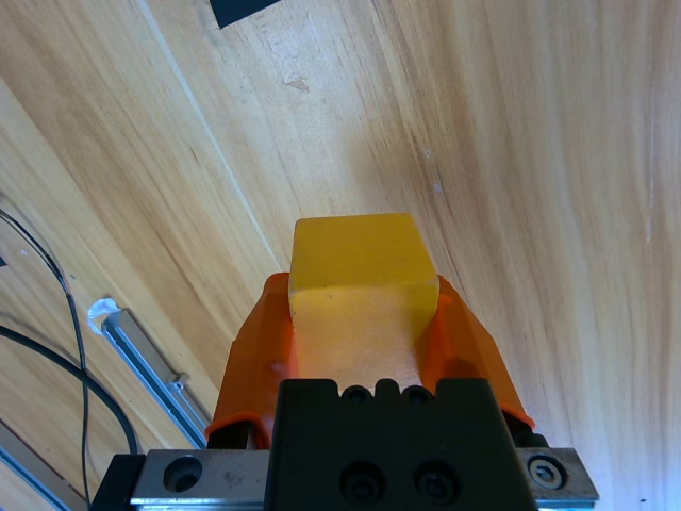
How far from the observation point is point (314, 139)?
210 mm

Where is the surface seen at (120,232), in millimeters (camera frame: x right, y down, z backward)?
(-133, -19, -251)

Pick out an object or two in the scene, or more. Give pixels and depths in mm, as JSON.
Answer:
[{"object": "metal rail", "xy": [149, 361], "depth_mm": 289}, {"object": "yellow cube", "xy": [361, 289], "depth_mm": 114}]

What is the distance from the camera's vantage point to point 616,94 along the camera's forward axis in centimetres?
18.3

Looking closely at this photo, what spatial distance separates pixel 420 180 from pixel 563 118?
70 mm

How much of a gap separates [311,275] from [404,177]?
11.4cm

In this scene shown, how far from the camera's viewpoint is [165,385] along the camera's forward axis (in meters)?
0.295

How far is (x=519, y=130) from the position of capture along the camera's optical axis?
0.196 meters

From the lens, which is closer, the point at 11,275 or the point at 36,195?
the point at 36,195

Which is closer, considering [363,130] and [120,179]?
[363,130]

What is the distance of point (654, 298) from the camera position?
0.230 meters

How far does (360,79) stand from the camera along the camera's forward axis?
0.193 metres

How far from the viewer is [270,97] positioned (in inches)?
7.94

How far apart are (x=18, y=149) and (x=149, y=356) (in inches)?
5.85

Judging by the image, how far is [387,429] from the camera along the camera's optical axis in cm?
7.2

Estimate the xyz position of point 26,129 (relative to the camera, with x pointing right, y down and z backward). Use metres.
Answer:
(-0.171, -0.073, -0.224)

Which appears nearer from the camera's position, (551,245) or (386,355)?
(386,355)
